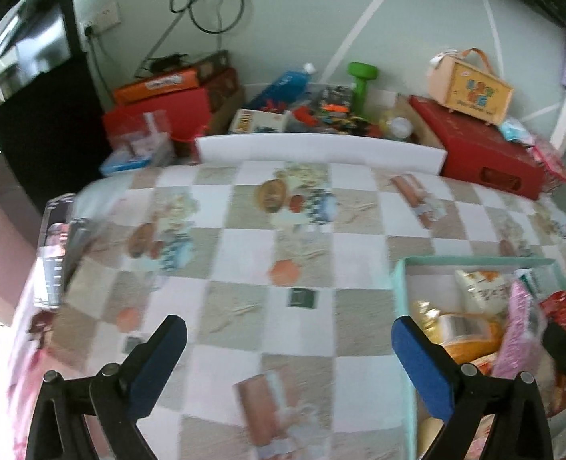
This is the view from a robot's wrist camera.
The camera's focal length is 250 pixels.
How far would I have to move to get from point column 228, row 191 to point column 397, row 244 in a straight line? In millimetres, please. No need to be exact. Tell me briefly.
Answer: Around 215 mm.
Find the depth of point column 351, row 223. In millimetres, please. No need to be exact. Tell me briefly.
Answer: Point column 351, row 223 sits about 272 mm away.
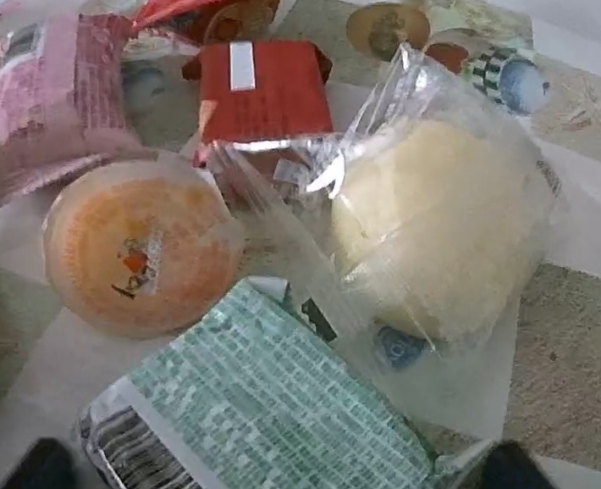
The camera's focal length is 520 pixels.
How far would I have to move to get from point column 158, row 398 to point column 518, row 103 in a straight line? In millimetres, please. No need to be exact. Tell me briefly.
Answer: Around 192 mm.
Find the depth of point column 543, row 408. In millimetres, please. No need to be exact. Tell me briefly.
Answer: Point column 543, row 408 sits about 123 mm away.
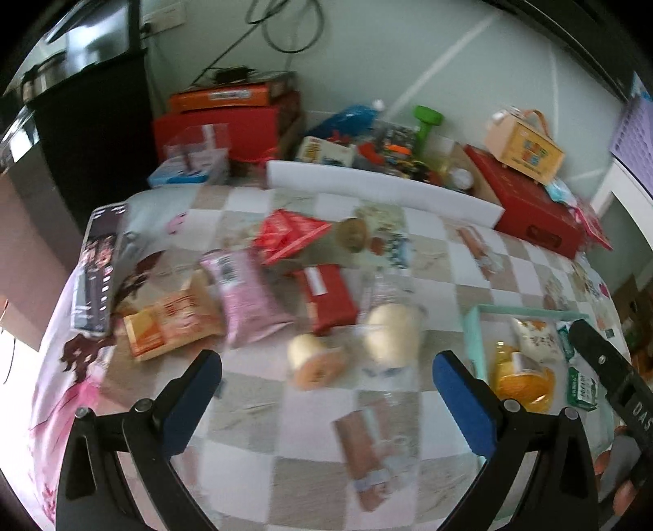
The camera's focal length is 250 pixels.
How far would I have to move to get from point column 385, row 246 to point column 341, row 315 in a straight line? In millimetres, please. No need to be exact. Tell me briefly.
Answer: Around 125 mm.
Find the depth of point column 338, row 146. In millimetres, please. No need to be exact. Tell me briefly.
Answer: Point column 338, row 146 sits about 443 mm away.
